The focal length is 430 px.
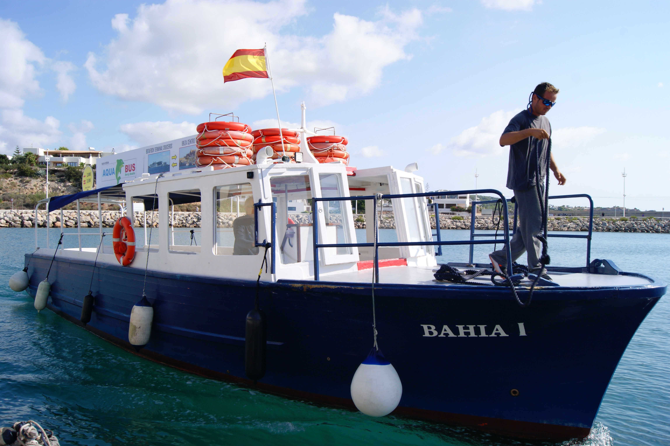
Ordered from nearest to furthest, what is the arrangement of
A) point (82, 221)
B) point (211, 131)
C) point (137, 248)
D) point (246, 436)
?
point (246, 436) < point (211, 131) < point (137, 248) < point (82, 221)

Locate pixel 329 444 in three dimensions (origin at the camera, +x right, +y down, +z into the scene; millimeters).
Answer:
(-55, 2243, 4316)

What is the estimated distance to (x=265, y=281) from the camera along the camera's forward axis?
4.69 meters

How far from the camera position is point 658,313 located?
1050cm

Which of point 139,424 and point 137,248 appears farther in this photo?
point 137,248

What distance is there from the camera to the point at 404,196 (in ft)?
13.0

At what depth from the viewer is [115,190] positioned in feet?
25.1

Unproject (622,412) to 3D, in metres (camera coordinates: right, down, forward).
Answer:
(3.61, 2.38, 5.36)

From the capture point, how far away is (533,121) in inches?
151

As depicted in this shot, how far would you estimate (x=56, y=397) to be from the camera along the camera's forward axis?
18.1 ft

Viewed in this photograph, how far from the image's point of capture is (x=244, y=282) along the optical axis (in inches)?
189

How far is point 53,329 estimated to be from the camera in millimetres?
8672

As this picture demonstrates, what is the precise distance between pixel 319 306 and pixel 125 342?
420 centimetres

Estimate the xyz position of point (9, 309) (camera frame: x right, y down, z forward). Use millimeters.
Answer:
(-7948, 2108, 10398)

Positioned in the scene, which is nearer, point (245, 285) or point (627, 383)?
point (245, 285)

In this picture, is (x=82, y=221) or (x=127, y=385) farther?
(x=82, y=221)

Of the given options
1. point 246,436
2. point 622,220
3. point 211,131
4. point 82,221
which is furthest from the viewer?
point 622,220

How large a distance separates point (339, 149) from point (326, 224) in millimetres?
1792

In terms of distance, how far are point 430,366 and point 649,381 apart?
4.53m

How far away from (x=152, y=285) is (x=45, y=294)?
5.17 metres

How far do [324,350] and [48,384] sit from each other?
4.20m

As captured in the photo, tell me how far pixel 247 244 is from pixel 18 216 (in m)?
50.9

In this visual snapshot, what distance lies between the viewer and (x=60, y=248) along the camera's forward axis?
10172 mm
